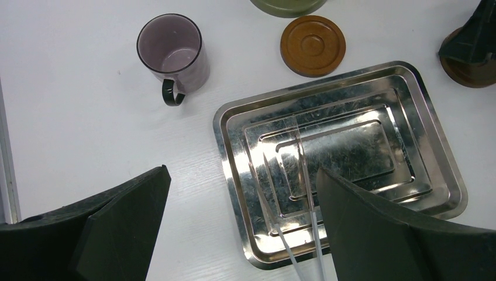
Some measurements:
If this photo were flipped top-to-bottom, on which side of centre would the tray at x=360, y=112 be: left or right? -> right
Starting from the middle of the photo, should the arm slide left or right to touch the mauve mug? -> left
